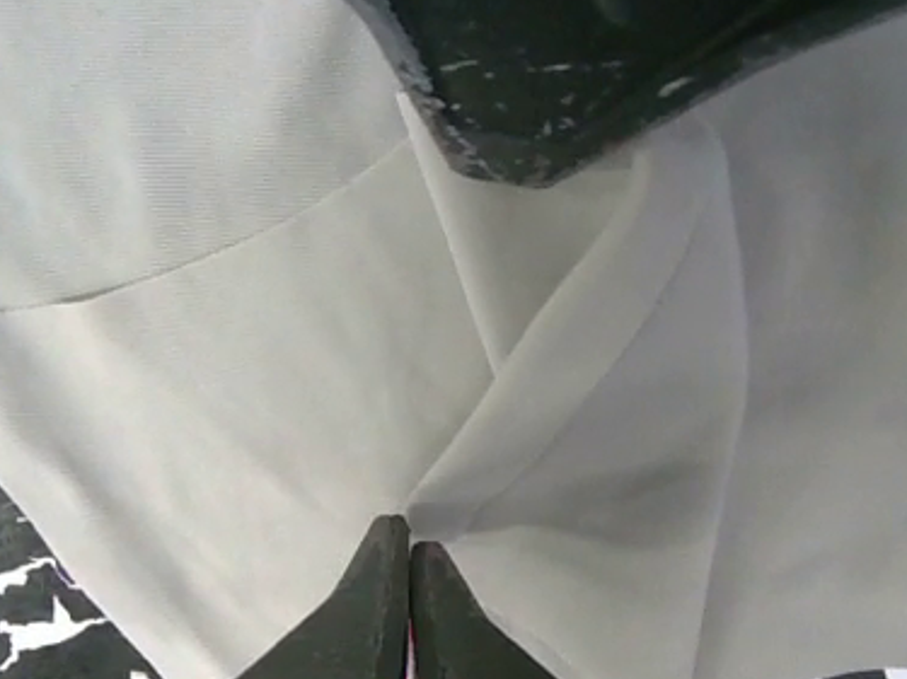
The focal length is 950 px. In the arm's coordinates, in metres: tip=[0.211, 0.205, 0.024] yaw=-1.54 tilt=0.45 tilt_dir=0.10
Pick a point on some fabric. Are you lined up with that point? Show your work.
Fabric: at (707, 395)
Going straight down, the gripper lands at: (410, 512)
Offset right in the picture ≈ 0.046 m
Offset up in the picture ≈ 0.024 m
Picture right, in the arm's axes = (cos(yaw), sin(yaw)) = (cos(-1.54), sin(-1.54)) = (0.031, -1.000)
Picture up, in the arm's axes = (-sin(yaw), cos(yaw)) = (1.000, 0.031)
Move = offset right · picture right + offset up · picture up = 0.046 · (0.031, -1.000) + 0.024 · (1.000, 0.031) = (0.025, -0.045) m
Target = tip + move = (0.211, 0.205) + (0.025, -0.045) = (0.236, 0.160) m
Distance to move = √(0.025² + (-0.045)²) = 0.051 m
Lined up (within 0.02 m)? 0.051 ≥ 0.02, so no
